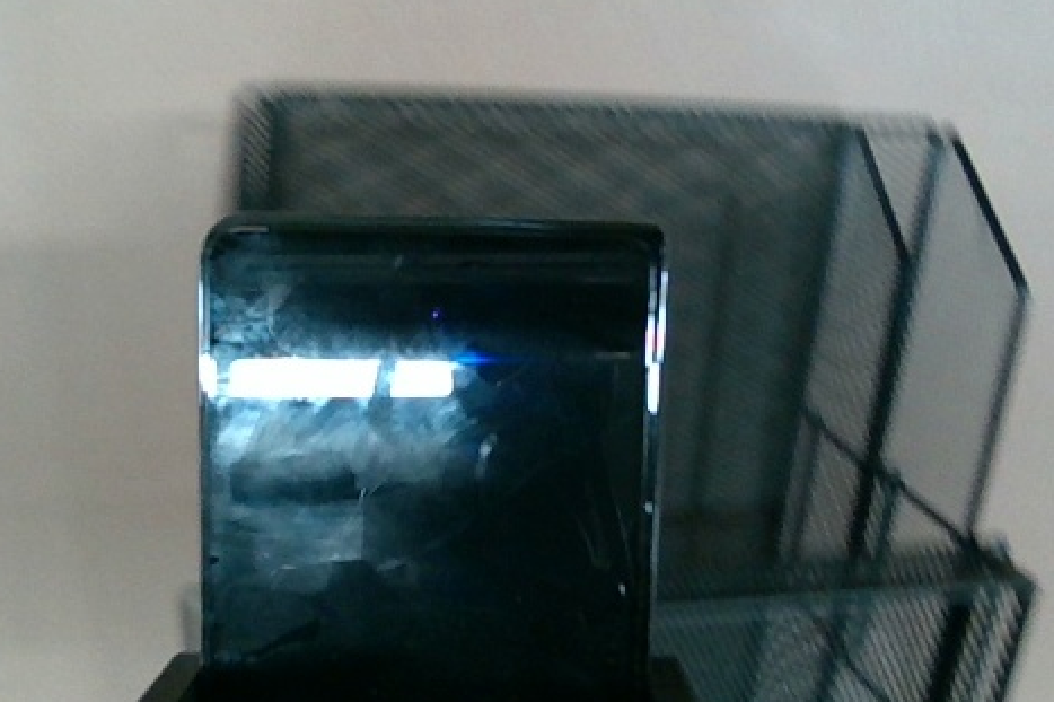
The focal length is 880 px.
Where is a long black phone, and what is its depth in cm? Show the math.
Location: (427, 393)
Edge pixels: (203, 560), (650, 572)
Size in the image = √((650 − 203)² + (572 − 560)²) = 447 px
Physical size ≈ 7.2 cm
Distance = focal length × physical size ÷ size in the image = 880 × 7.2 ÷ 447 = 14.2 cm
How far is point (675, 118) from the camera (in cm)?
35.7
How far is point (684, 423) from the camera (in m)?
0.401
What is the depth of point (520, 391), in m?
0.137
